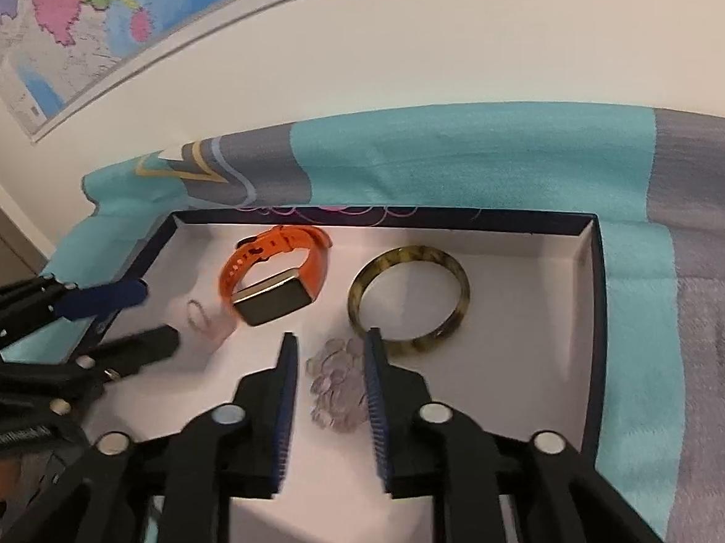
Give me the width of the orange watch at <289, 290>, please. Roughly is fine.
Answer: 7 centimetres
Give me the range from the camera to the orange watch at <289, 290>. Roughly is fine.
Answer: 20 centimetres
